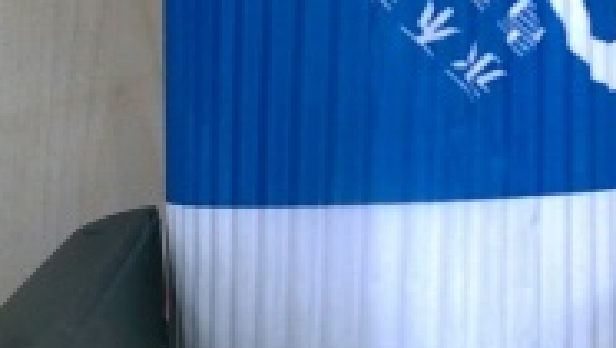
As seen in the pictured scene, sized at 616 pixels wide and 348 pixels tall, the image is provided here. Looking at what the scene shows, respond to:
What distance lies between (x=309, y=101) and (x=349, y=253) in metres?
0.02

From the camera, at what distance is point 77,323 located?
6.9cm

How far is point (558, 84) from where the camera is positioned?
0.232ft

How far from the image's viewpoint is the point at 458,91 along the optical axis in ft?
0.23

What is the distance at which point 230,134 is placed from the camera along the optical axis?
0.08m

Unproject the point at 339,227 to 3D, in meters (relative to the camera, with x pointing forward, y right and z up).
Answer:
(0.071, 0.003, -0.005)

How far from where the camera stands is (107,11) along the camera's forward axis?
7.91 inches

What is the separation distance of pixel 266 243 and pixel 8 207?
0.14m

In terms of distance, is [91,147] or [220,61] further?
[91,147]

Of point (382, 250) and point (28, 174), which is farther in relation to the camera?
point (28, 174)

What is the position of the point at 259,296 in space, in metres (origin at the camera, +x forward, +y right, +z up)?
(0.074, -0.005, -0.013)

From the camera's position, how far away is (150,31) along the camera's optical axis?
199 mm

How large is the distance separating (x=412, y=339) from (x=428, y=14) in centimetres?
3.2

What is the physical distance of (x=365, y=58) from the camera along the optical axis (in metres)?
0.07

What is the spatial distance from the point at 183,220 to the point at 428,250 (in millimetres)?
28

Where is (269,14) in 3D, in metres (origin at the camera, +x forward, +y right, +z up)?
(0.073, -0.004, 0.016)

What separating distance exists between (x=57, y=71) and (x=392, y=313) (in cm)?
15.3

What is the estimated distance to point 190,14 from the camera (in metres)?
0.08

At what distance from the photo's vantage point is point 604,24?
7.2 cm

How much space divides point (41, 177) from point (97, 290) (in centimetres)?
12.5

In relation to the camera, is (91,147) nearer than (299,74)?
No
